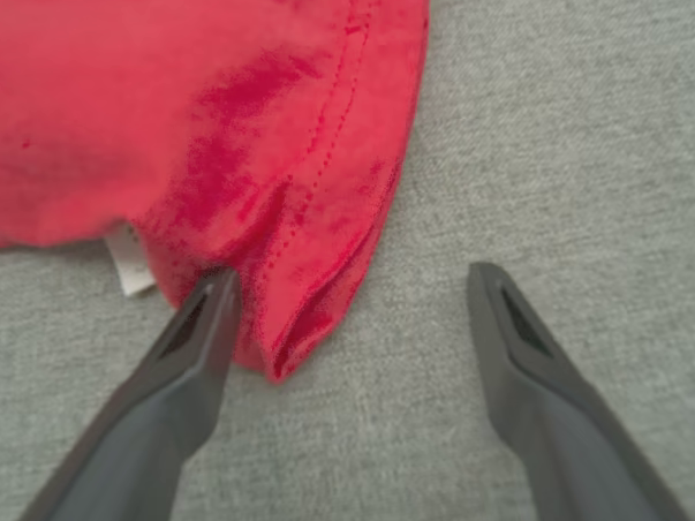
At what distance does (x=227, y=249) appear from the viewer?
4.06 inches

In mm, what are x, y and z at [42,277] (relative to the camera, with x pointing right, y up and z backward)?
(-65, -4, -119)

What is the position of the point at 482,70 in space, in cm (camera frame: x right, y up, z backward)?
(3.0, 4.2, -12.4)

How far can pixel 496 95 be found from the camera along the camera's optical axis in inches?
4.72

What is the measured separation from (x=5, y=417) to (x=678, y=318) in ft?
0.40

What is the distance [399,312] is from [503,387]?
2.5 cm

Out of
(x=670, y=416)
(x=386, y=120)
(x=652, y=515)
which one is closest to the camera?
(x=652, y=515)

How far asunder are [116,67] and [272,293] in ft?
0.17

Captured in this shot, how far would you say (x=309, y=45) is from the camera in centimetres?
11.7

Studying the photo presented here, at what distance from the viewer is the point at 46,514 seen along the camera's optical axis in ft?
0.20

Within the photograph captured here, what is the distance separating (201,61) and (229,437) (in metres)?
0.07

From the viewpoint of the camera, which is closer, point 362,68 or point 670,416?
point 670,416

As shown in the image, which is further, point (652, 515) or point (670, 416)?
point (670, 416)

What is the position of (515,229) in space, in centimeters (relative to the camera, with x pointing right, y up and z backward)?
(3.1, 0.6, -10.6)

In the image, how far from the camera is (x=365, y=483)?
93 mm

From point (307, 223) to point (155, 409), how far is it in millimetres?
44

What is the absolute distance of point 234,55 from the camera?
10.9 centimetres

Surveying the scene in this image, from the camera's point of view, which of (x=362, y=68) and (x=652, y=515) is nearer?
(x=652, y=515)

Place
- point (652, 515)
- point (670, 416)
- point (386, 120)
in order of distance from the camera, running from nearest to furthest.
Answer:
point (652, 515) → point (670, 416) → point (386, 120)

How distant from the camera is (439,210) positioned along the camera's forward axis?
11.0cm

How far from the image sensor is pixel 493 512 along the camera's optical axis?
0.09 m

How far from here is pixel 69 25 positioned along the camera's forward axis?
0.11 m

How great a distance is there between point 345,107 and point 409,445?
0.07 m
